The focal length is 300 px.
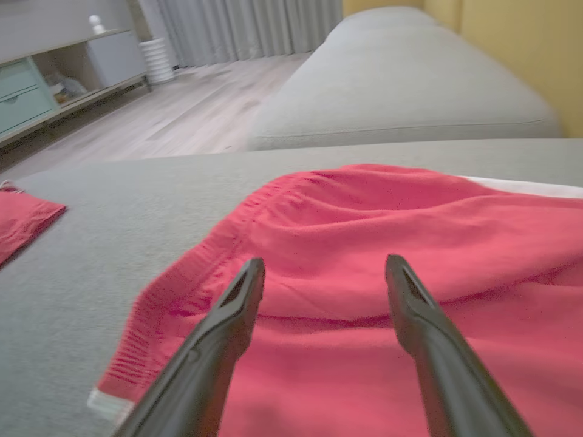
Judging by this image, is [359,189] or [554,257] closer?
[554,257]

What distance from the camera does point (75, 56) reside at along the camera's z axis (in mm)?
2275

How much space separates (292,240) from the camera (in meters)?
0.159

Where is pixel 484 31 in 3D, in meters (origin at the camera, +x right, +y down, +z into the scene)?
(0.588, -0.573, 0.890)

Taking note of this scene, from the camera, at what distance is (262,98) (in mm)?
2034

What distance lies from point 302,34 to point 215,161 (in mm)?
3352

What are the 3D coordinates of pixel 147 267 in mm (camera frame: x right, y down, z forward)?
(-106, 37, 230)

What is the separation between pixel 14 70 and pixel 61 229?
217.2 cm

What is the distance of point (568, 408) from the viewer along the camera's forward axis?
9.4 cm

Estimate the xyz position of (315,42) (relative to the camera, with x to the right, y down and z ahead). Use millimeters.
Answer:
(255, -1810, 3213)

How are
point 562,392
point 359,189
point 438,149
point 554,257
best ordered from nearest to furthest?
point 562,392 → point 554,257 → point 359,189 → point 438,149

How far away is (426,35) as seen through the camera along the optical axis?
958mm

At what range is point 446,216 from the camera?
0.523 ft

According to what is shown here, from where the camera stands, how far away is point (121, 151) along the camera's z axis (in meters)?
1.656

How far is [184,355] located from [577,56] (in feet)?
2.190

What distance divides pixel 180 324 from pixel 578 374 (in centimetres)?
18.0

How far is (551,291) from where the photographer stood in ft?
0.413

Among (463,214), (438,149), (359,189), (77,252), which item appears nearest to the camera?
(463,214)

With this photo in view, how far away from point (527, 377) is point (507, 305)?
3.6cm

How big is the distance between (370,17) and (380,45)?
973 mm

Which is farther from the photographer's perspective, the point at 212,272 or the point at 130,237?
the point at 130,237

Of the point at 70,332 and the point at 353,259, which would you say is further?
the point at 70,332

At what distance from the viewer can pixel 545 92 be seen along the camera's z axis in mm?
522
